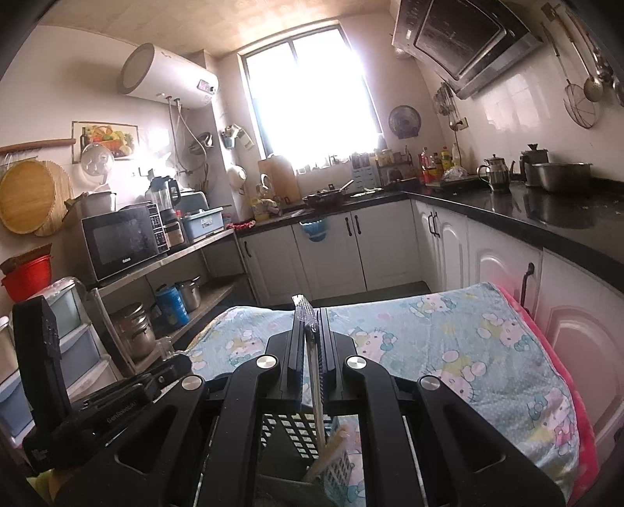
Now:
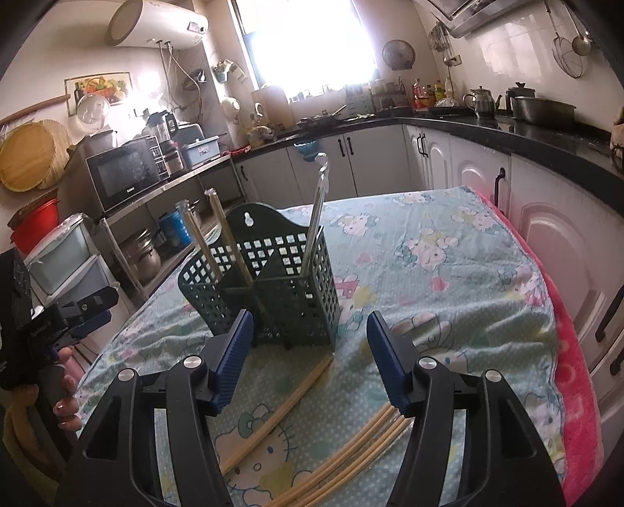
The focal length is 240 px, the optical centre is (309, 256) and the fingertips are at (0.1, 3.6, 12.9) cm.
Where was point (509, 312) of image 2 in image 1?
[536, 458]
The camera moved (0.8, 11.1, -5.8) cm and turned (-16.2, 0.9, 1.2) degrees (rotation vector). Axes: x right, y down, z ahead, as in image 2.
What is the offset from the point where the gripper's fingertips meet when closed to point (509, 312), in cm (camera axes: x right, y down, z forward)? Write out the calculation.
Match in image 1: (536, 458)
Lens distortion: too large to triangulate
Depth ≈ 19.9 cm
Right of the camera ≈ 23.1 cm
Down from the camera ≈ 6.4 cm
Offset = (right, down, depth) − fingertips = (23.1, 6.4, 19.9) − (0.1, 3.6, 12.9) = (23.0, 2.8, 7.0) cm
If I closed now, would that point be between the fingertips? no
